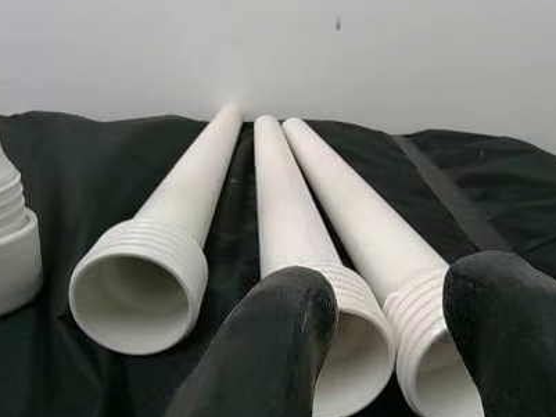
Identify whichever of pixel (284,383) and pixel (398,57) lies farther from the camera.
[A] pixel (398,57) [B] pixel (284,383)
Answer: A
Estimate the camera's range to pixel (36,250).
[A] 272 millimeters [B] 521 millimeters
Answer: A
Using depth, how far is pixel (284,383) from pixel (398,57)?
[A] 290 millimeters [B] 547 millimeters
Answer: B
